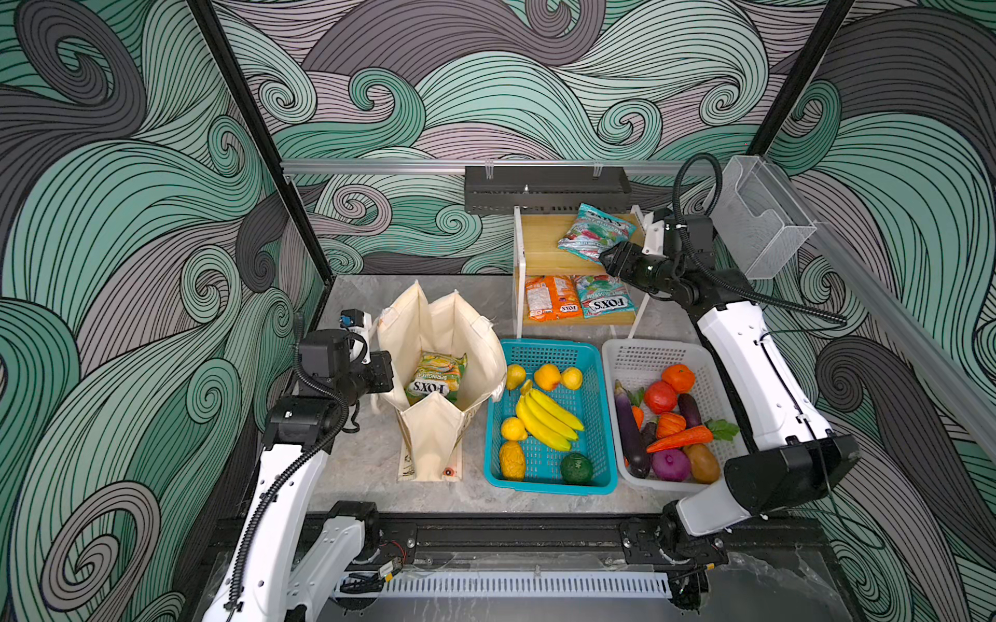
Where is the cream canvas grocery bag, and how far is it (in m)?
(431, 433), 0.765 m
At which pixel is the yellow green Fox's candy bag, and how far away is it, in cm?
(435, 372), 88.2 cm
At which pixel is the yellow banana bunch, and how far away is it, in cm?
(548, 424), 87.8 cm
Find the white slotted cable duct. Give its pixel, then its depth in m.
(422, 585), 0.711 m
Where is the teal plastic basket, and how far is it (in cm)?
(551, 432), 86.8 cm
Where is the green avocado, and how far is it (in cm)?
(576, 468), 79.2 cm
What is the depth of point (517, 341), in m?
0.95
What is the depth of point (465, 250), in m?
1.20
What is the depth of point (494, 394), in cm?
69.4
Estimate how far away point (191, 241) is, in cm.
71.4
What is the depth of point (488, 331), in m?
0.79
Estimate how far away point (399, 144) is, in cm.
94.0
